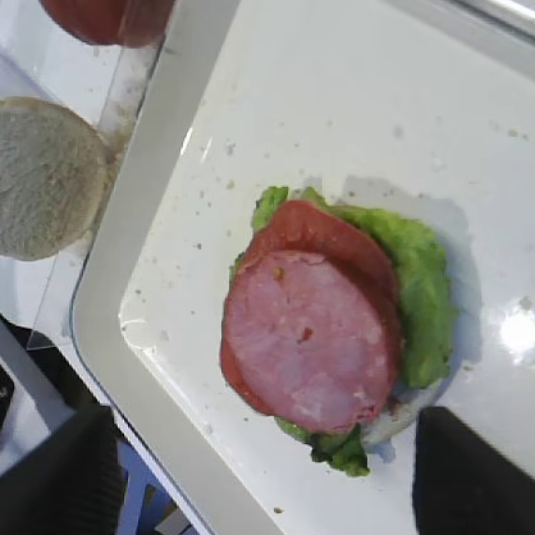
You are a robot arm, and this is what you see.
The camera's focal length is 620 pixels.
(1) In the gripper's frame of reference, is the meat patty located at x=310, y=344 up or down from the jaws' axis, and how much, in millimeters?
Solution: down: 21
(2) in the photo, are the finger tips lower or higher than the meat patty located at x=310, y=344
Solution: lower
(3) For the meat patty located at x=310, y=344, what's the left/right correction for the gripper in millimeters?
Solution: right: 15
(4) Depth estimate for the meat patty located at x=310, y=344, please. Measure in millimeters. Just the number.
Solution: 206
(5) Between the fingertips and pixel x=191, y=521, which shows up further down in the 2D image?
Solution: pixel x=191, y=521
